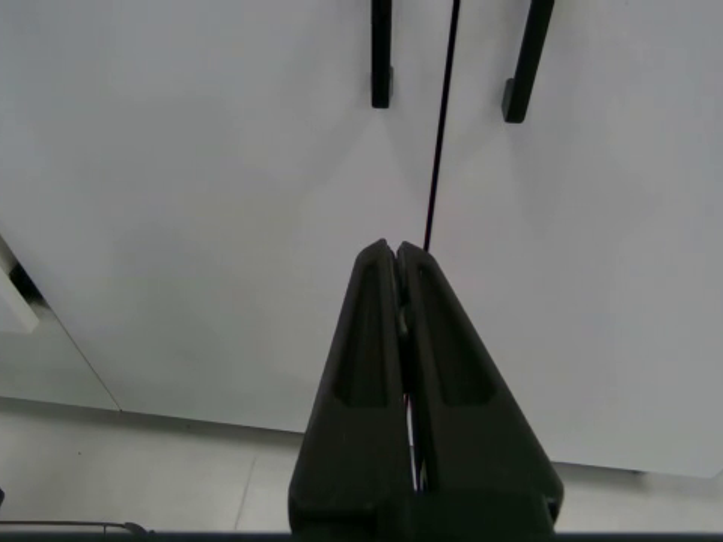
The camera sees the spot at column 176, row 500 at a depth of 26.8 in.
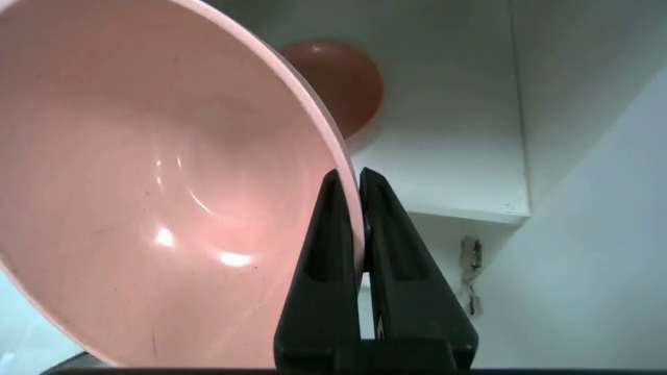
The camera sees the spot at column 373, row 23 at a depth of 15.9 in.
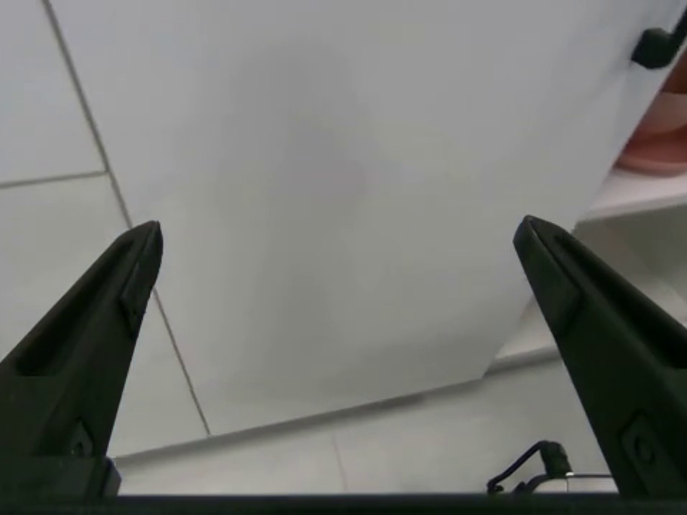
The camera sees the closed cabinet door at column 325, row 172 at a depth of 12.2 in.
